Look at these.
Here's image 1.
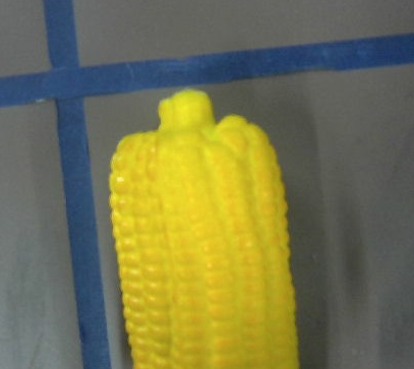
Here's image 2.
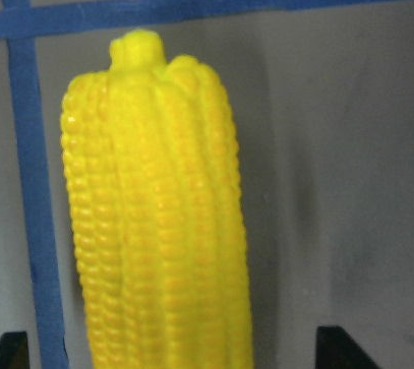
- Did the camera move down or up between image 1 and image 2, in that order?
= down
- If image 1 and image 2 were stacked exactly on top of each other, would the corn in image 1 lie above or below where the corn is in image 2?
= below
